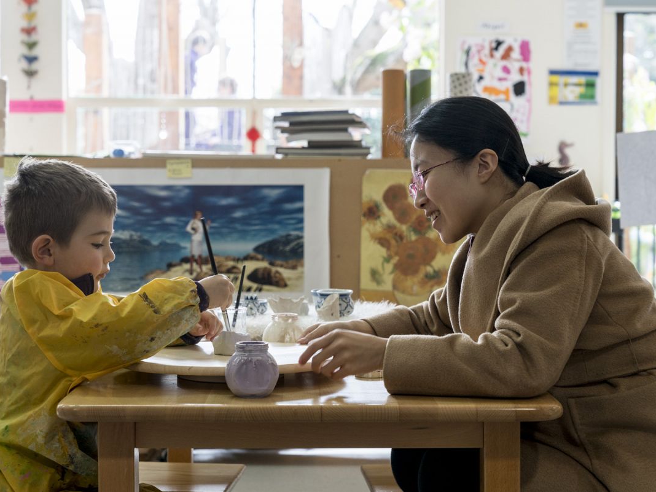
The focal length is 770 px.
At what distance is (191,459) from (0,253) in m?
1.25

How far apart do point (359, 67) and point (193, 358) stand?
3083 mm

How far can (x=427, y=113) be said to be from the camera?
1332 millimetres

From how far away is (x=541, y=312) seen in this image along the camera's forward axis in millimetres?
1058

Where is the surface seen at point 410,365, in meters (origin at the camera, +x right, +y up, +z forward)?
(0.11, -0.16, 1.04)

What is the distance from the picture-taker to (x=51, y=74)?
3885mm

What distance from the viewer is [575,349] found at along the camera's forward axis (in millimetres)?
1152

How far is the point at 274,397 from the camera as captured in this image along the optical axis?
3.39 feet

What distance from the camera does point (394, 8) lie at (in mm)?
4079

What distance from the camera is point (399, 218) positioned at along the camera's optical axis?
274 cm

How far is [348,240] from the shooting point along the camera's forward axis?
9.08ft

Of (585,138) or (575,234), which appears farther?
(585,138)

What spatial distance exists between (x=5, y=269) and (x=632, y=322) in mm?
2332

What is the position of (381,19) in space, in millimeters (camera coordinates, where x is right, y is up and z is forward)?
(282, 1200, 4090)

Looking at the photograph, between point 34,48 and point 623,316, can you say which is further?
point 34,48

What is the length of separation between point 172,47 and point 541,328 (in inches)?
134

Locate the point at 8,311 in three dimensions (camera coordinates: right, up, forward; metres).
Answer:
(-0.50, -0.10, 1.21)

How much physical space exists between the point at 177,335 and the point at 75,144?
311 cm

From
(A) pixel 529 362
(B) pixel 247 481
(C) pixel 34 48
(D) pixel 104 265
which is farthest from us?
(C) pixel 34 48

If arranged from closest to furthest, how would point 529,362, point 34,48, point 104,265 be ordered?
1. point 529,362
2. point 104,265
3. point 34,48

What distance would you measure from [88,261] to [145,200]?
150 centimetres

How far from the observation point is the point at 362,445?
100cm

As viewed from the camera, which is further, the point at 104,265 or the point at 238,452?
the point at 238,452
